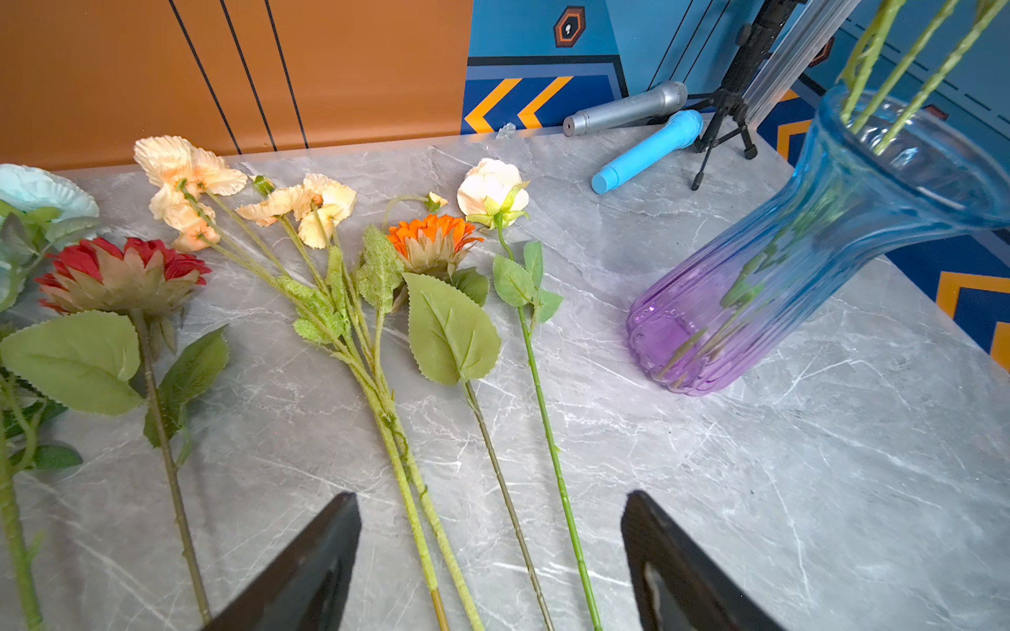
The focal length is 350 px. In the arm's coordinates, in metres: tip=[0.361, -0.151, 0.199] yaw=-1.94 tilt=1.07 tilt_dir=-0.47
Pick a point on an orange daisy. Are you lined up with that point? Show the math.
Orange daisy: pixel (433, 242)
Spot straight below the gripper: (446, 541)
Gap right in the picture ≈ -0.030 m
Gap up in the picture ≈ 0.195 m
Picture right, in the arm's axes = (cos(yaw), sin(yaw)) = (cos(-1.94), sin(-1.94)) = (-0.361, -0.933)
Picture up, in the arm's axes = (-sin(yaw), cos(yaw)) = (0.933, -0.361)
Move = gap right × picture right + gap up × picture up = -0.030 × (-0.361, -0.933) + 0.195 × (0.933, -0.361) = (0.193, -0.042) m
Goal = tip + move = (0.361, -0.151) + (0.193, -0.042) = (0.554, -0.193) m
Length of the move = √(0.193² + (-0.042)²) = 0.198 m
Lined up (within 0.02 m)? 0.198 ≥ 0.02, so no
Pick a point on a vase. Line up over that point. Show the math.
Vase: pixel (857, 204)
Spot straight below the gripper: (446, 541)
Gap right in the picture ≈ 0.182 m
Gap up in the picture ≈ 0.128 m
Picture right, in the arm's axes = (cos(yaw), sin(yaw)) = (cos(-1.94), sin(-1.94)) = (-0.361, -0.933)
Picture up, in the arm's axes = (-sin(yaw), cos(yaw)) = (0.933, -0.361)
Move = gap right × picture right + gap up × picture up = 0.182 × (-0.361, -0.933) + 0.128 × (0.933, -0.361) = (0.054, -0.216) m
Goal = tip + move = (0.361, -0.151) + (0.054, -0.216) = (0.415, -0.367) m
Length of the move = √(0.054² + (-0.216)²) = 0.223 m
Lined up to begin with (within 0.02 m)? 0.223 ≥ 0.02, so no
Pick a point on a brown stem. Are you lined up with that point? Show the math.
Brown stem: pixel (134, 312)
Spot straight below the gripper: (446, 541)
Gap right in the picture ≈ -0.236 m
Gap up in the picture ≈ 0.131 m
Picture right, in the arm's axes = (cos(yaw), sin(yaw)) = (cos(-1.94), sin(-1.94)) = (-0.361, -0.933)
Picture up, in the arm's axes = (-sin(yaw), cos(yaw)) = (0.933, -0.361)
Move = gap right × picture right + gap up × picture up = -0.236 × (-0.361, -0.933) + 0.131 × (0.933, -0.361) = (0.207, 0.173) m
Goal = tip + move = (0.361, -0.151) + (0.207, 0.173) = (0.568, 0.022) m
Length of the move = √(0.207² + 0.173²) = 0.270 m
Lined up (within 0.02 m)? 0.270 ≥ 0.02, so no
